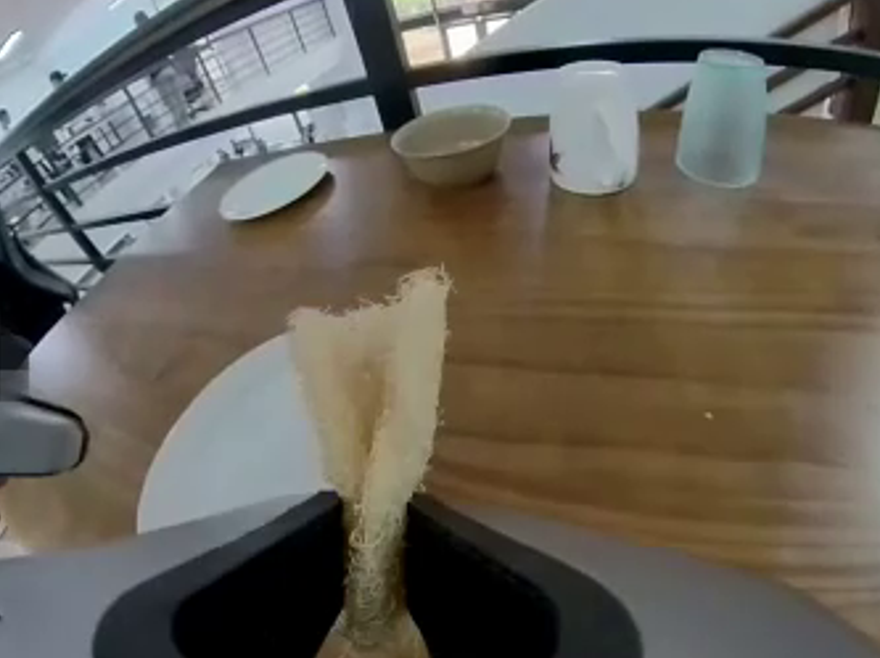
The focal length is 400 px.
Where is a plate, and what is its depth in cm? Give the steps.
Location: (281, 183)
Opposite edges: (220, 212), (324, 160)
Size in the image = √((324 - 220)² + (212 - 160)²) = 116 px
Actual size ≈ 14.9 cm
Distance from the camera = focal length · actual size / size in the image = 400 · 14.9 / 116 = 51.4 cm
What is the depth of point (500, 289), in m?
0.271
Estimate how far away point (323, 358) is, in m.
0.117
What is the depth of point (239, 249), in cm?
42.0
